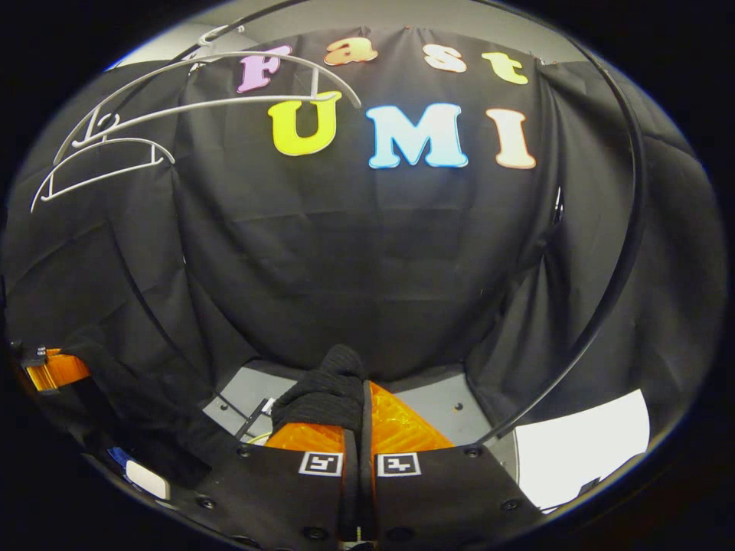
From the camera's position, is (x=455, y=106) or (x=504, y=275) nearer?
(x=455, y=106)

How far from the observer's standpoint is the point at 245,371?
1.100 meters

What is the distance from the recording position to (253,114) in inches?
28.12

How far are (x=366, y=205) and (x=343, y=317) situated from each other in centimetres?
50.0

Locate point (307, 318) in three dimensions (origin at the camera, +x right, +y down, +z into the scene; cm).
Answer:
(-25.4, 20.7, 99.7)

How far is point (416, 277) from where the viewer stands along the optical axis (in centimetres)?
88.9

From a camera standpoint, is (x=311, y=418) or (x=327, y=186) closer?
(x=311, y=418)

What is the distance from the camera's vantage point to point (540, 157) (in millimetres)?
642

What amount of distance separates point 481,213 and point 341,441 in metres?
0.878

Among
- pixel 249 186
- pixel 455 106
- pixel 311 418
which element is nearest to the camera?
pixel 311 418

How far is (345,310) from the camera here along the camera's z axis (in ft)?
3.139

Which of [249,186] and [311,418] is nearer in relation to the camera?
[311,418]

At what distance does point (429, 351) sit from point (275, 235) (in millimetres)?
880

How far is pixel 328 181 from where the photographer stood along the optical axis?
0.810 meters

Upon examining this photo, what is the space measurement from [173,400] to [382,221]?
1272mm

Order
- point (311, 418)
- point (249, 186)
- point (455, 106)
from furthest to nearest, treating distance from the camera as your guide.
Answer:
point (249, 186)
point (455, 106)
point (311, 418)

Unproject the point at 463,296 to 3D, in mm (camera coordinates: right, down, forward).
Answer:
(385, 94, 921)

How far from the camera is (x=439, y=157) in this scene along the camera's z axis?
73.0 centimetres

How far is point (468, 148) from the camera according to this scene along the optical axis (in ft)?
2.279

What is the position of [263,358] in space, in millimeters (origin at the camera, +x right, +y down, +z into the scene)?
(-569, 517, 1186)

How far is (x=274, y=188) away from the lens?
83.1cm

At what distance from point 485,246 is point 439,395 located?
0.792 m

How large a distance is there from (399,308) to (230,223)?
31.45 inches
